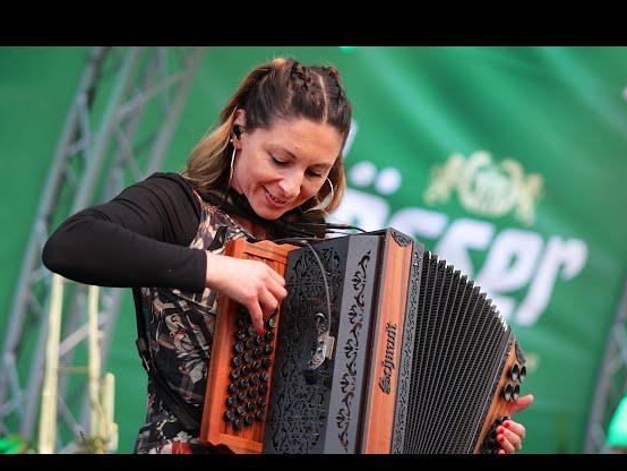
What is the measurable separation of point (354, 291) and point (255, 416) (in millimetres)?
293

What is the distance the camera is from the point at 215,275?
359 cm

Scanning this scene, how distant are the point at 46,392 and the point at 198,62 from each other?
71.3 inches

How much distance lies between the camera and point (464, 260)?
40.2ft

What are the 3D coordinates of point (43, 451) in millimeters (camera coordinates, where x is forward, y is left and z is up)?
(10564, 1356, -1083)

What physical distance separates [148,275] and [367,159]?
817 cm

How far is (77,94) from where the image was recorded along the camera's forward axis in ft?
34.0

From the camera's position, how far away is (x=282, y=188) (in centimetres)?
409

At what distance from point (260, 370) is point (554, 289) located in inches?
364

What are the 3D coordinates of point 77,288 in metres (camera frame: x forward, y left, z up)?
(10.76, 1.21, -0.27)

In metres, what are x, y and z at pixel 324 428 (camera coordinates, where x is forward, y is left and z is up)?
(3.61, -0.02, -0.33)

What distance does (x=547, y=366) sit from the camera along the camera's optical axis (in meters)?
13.0

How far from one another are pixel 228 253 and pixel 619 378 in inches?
411

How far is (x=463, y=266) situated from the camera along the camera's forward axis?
12.3m

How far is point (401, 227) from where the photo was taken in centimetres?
1183

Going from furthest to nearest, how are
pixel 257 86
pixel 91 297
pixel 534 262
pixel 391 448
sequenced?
pixel 534 262, pixel 91 297, pixel 257 86, pixel 391 448

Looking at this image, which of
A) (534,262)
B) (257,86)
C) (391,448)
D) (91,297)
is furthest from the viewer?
(534,262)

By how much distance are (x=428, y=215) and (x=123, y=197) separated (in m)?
8.27

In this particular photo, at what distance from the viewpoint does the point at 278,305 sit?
12.6ft

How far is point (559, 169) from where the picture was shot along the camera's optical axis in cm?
1287

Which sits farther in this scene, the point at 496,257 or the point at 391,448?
the point at 496,257

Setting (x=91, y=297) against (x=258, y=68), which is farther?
(x=91, y=297)

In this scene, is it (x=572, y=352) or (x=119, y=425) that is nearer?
(x=119, y=425)
